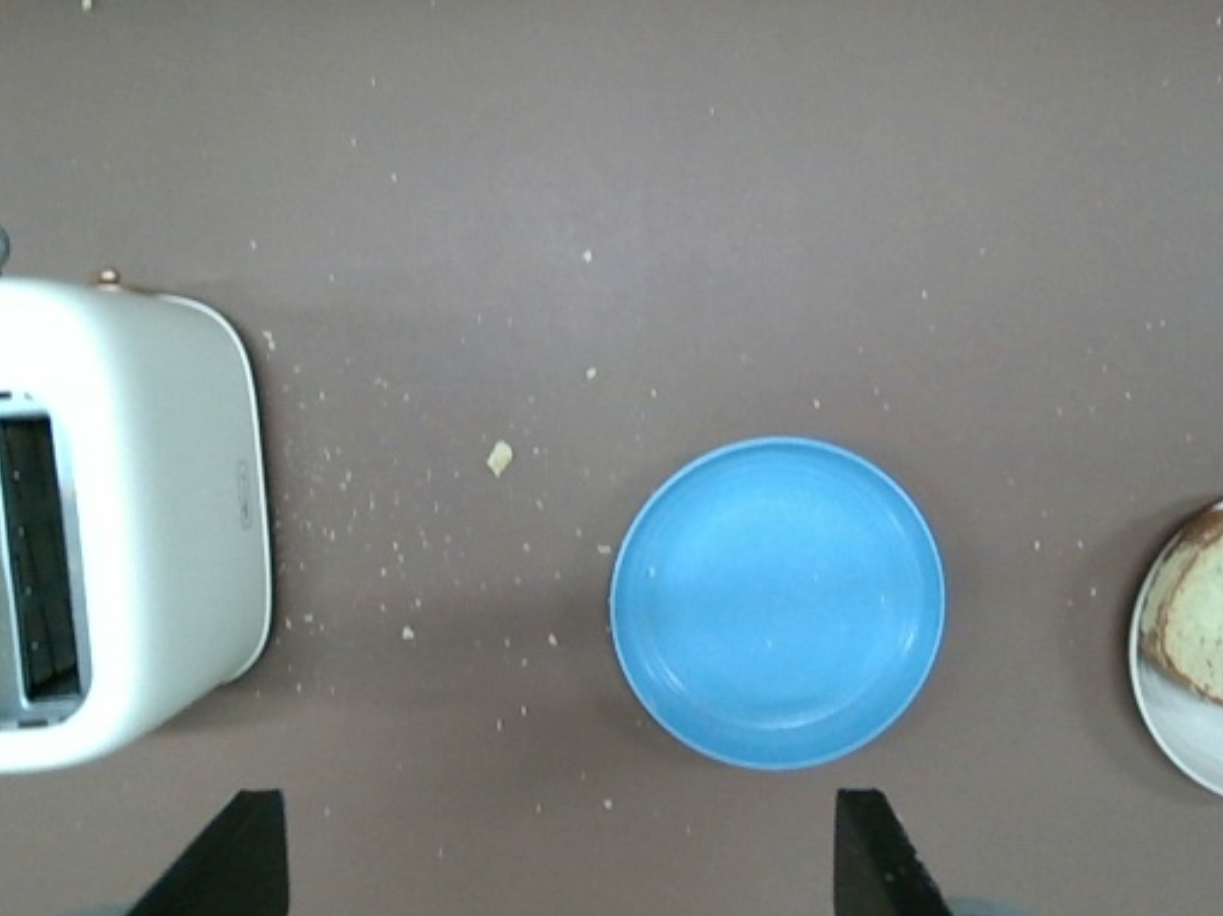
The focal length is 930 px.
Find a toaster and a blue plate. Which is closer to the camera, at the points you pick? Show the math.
Toaster: at (94, 405), depth ≈ 40.2 cm
Blue plate: at (777, 592), depth ≈ 56.6 cm
Compare the depths: 40.2 < 56.6
Answer: toaster
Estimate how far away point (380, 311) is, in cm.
55.6
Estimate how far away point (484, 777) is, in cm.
57.8
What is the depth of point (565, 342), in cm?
55.9
